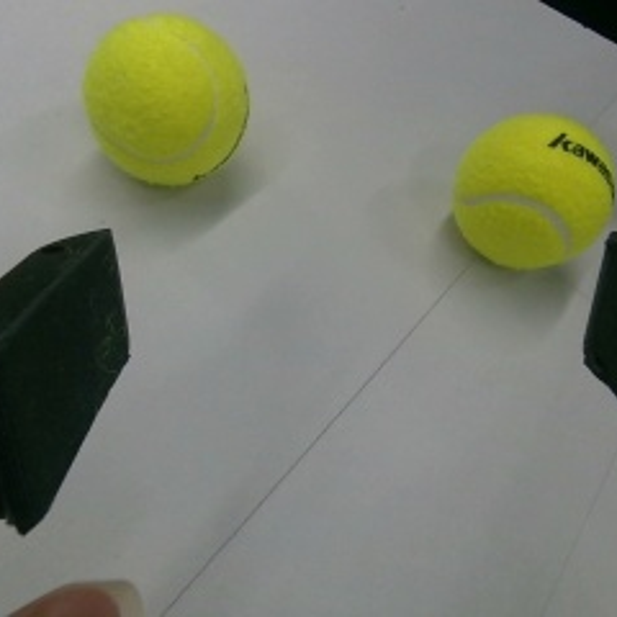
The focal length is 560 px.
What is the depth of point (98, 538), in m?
0.165
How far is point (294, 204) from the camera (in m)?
0.257
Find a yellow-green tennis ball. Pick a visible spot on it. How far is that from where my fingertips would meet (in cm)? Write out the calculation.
Where the fingertips would meet: pixel (345, 284), depth: about 10.8 cm
Yellow-green tennis ball: pixel (163, 80), depth: about 20.1 cm
Ahead = object depth - fingertip depth = 20.1 - 10.8 = 9.3 cm
Right of the fingertips: about -6.2 cm
Down from the fingertips: about -7.8 cm
Distance = sqrt(ahead^2 + right^2 + down^2) = sqrt(9.3^2 + (-6.2)^2 + (-7.8)^2) = 13.6 cm
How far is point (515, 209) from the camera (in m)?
0.220
